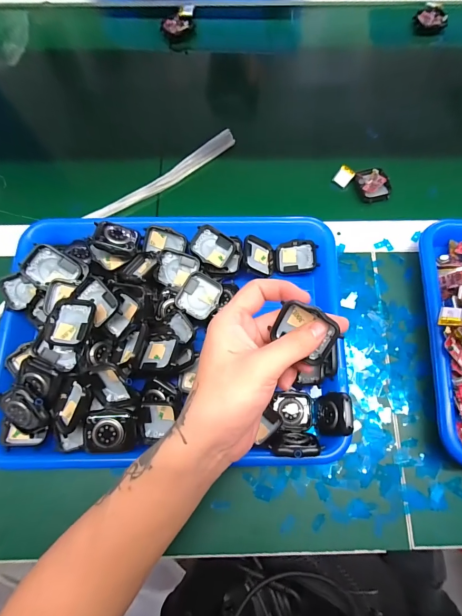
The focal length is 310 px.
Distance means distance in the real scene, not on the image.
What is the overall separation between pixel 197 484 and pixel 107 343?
0.160 metres

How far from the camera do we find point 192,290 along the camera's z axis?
1.057 ft

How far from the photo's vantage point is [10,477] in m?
0.318

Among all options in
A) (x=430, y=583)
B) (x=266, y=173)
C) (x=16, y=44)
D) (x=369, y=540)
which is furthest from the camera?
(x=16, y=44)

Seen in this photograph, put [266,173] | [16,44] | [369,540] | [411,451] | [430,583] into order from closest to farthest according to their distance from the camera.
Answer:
[369,540] → [411,451] → [430,583] → [266,173] → [16,44]

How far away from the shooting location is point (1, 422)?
28.6 cm

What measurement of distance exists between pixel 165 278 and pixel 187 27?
410 millimetres

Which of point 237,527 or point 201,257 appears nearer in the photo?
point 237,527

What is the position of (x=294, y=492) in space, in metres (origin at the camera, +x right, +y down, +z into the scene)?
(0.060, 0.174, 0.271)

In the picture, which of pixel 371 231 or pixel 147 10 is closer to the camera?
pixel 371 231

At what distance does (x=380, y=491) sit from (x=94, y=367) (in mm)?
285

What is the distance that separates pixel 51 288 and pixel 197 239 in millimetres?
144

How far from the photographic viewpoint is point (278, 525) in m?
0.263

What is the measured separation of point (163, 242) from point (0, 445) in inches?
9.57

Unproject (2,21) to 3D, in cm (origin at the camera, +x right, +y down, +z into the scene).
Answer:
(-38.7, -48.3, 62.8)

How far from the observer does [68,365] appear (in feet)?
0.971

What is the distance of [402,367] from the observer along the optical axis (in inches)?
12.15

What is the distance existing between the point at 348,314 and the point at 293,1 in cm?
52.6

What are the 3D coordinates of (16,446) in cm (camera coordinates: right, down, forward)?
(-19.1, 12.6, 28.2)

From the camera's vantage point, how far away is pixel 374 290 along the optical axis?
34.0 cm

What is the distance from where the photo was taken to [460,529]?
25.2cm

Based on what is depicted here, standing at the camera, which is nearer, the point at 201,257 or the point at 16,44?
the point at 201,257

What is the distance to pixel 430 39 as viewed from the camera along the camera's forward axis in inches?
19.68
